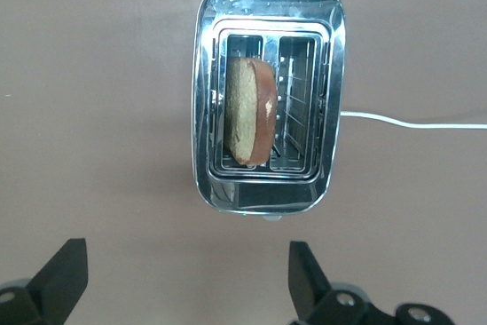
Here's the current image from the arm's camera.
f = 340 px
The side-to-side move that centers the gripper on the toaster near column 268, row 8 is seven centimetres right.
The bread near column 250, row 111 is located eighteen centimetres from the end effector's fingertips.
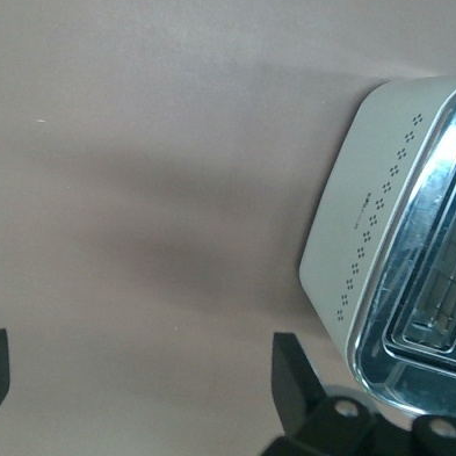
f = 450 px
The side-to-side move that centers the gripper on the toaster near column 433, row 270 is nineteen centimetres right.
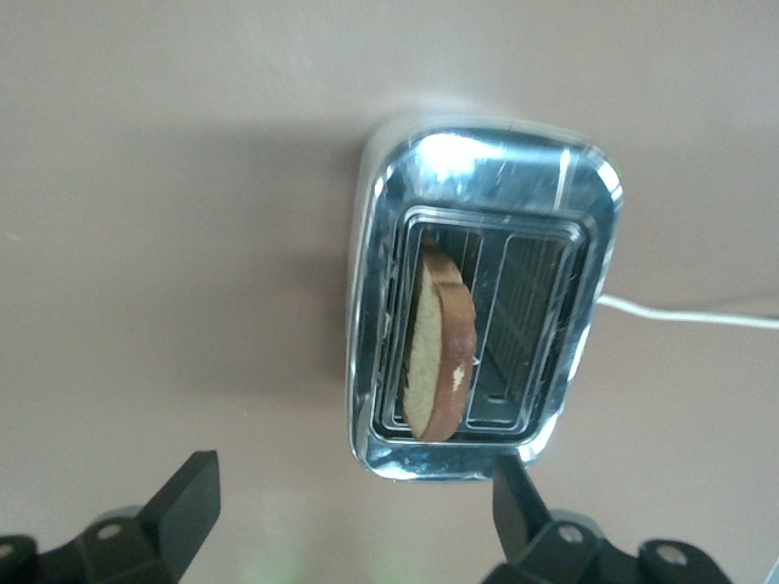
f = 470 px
The side-to-side move that centers the gripper on the toaster near column 481, row 196 is six centimetres right.
